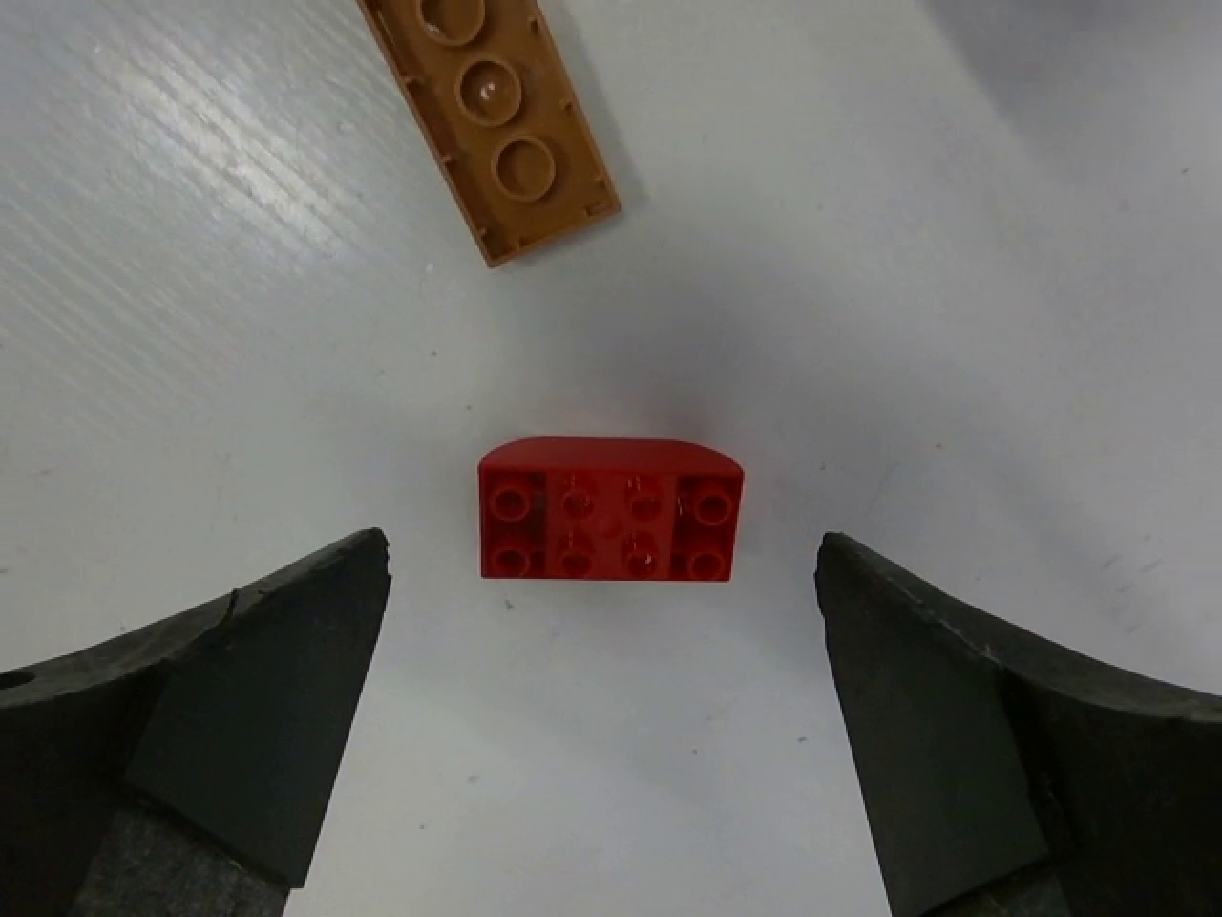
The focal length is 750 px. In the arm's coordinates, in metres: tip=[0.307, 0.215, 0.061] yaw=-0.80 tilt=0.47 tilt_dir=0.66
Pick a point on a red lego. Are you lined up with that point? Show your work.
Red lego: pixel (575, 507)
Where the gripper would land: (597, 478)
Offset right in the image: about -0.006 m
Offset up in the image: about -0.007 m
Image right, in the arm's axes = (cos(yaw), sin(yaw)) = (cos(-0.80), sin(-0.80)) = (0.697, -0.717)
Image up, in the arm's axes = (-sin(yaw), cos(yaw)) = (0.717, 0.697)
Move = offset right * image right + offset up * image up = -0.006 * (0.697, -0.717) + (-0.007) * (0.717, 0.697) = (-0.009, -0.001) m
New position = tip + move = (0.307, 0.215) + (-0.009, -0.001) = (0.298, 0.214) m
Distance to move = sqrt((-0.009)^2 + (-0.001)^2) = 0.009 m
Lined up (within 0.02 m)? 0.009 < 0.02, so yes
